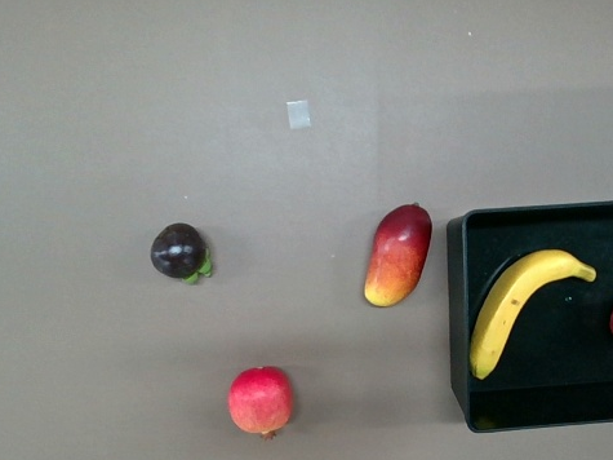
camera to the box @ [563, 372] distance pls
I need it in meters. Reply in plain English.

That's 0.641 m.

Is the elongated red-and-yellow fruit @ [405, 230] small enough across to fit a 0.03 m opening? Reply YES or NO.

NO

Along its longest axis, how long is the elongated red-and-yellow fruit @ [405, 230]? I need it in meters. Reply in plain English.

It comes to about 0.117 m.

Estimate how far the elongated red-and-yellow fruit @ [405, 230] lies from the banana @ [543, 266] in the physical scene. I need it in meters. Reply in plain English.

~0.170 m

